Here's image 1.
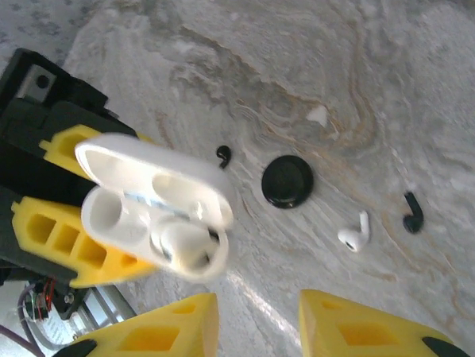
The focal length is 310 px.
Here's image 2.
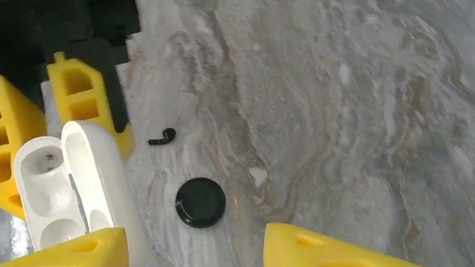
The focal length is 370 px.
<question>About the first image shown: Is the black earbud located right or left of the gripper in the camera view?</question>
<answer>right</answer>
